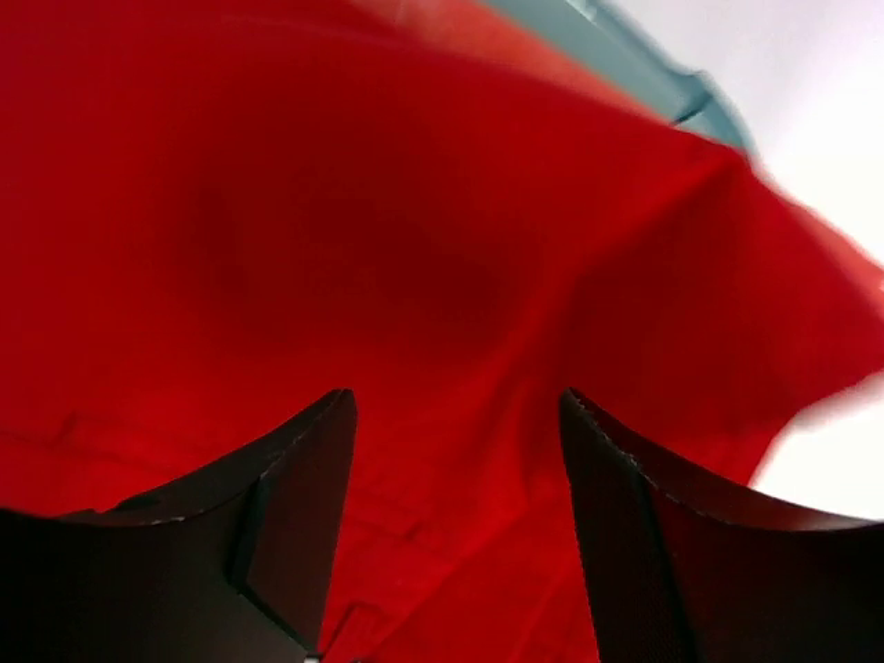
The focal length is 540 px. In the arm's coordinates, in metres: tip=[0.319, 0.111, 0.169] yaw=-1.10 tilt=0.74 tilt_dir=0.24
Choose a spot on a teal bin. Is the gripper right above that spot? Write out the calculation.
Teal bin: at (587, 28)
Going straight down, the gripper lands at: (423, 360)
Offset right in the picture ≈ 0.066 m
Offset up in the picture ≈ 0.125 m
Picture right, in the arm's axes = (cos(yaw), sin(yaw)) = (cos(-1.10), sin(-1.10)) = (0.454, -0.891)
Picture up, in the arm's axes = (-sin(yaw), cos(yaw)) = (0.891, 0.454)
Move = offset right × picture right + offset up × picture up = 0.066 × (0.454, -0.891) + 0.125 × (0.891, 0.454) = (0.141, -0.002) m
New position = tip + move = (0.319, 0.111) + (0.141, -0.002) = (0.460, 0.109) m
Length of the move = √(0.141² + (-0.002)²) = 0.141 m
Lined up (within 0.02 m)? 0.141 ≥ 0.02, so no
